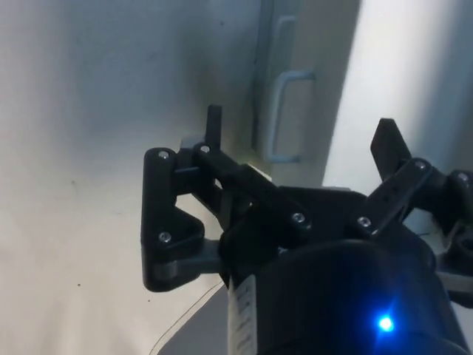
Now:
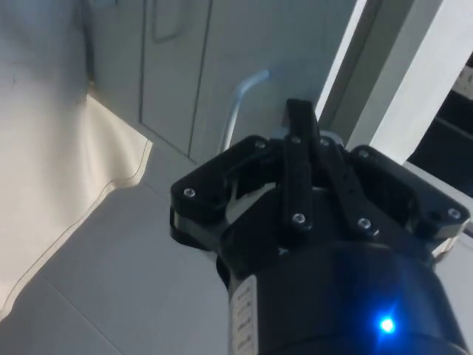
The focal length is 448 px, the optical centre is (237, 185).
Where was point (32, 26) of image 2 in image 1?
[220, 95]
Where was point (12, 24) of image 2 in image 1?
[208, 92]
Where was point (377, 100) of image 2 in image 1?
out of view
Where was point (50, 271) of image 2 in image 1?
out of view
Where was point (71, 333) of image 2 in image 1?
out of view
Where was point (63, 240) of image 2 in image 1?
[203, 302]
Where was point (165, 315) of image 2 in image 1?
out of view
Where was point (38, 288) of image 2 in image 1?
out of view
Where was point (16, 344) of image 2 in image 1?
out of view
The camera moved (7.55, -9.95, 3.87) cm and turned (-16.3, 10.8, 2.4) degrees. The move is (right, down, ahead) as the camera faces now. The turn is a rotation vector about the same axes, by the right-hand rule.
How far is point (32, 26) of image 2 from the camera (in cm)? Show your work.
Match in image 1: (220, 95)
Lens distortion: small
Corrected for the turn = (220, 95) rotated by (16.3, -10.8, -2.4) degrees = (119, -52)
Parallax in x = 119 - 32 = 87 px
Pixels from centre = 119 - 237 = -118 px
Depth = (focal length * move right - pixels from centre * move ahead) / parallax = (448 * 7.55 - (-118) * 3.87) / 87 = (3382.4 - (-456.66)) / 87 = 3839.06 / 87 = 44.1 cm
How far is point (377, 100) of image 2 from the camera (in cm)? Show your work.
Match in image 1: out of view, so can't triangulate
Depth by eye ~ 31.8 cm
